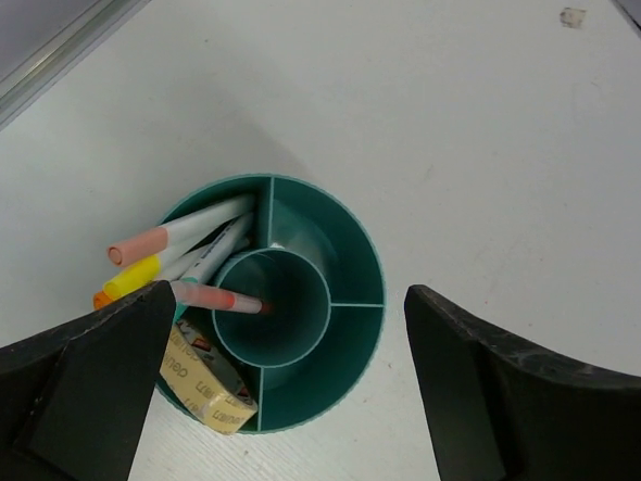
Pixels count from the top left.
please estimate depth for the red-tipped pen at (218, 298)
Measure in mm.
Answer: Roughly 214 mm.
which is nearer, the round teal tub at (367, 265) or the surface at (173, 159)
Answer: Going with the round teal tub at (367, 265).
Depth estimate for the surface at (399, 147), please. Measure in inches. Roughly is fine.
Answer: About 15 in from the camera.
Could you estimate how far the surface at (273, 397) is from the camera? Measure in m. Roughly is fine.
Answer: It's roughly 0.28 m from the lens.
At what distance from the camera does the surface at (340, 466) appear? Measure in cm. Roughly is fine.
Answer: 35 cm or so.
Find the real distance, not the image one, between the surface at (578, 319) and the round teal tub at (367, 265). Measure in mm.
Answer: Around 272 mm, point to point.
